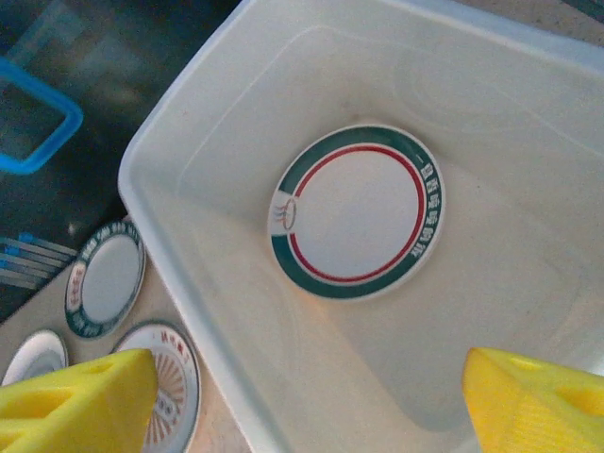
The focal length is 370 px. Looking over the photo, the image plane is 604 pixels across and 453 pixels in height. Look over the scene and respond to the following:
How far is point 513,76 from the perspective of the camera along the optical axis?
18.6 centimetres

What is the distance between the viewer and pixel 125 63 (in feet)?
1.395

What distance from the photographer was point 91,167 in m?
0.510

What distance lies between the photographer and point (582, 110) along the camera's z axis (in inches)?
6.60

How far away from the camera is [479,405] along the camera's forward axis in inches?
3.38

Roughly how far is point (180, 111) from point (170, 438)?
0.345 metres

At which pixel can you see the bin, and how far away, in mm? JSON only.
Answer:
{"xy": [208, 123], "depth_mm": 330}

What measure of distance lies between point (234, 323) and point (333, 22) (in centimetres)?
23.6

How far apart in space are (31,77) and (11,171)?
140 millimetres

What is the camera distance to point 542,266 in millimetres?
289

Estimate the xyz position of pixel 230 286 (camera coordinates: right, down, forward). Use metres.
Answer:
(-0.053, 0.041, 0.271)

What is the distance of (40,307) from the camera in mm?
633

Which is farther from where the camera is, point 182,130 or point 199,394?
point 199,394

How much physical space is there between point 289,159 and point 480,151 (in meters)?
0.199

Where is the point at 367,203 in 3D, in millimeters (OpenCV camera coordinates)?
(64, -27, 371)

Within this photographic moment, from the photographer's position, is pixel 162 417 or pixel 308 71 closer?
pixel 308 71

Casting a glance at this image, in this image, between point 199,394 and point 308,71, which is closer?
point 308,71

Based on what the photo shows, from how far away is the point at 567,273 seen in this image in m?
0.279
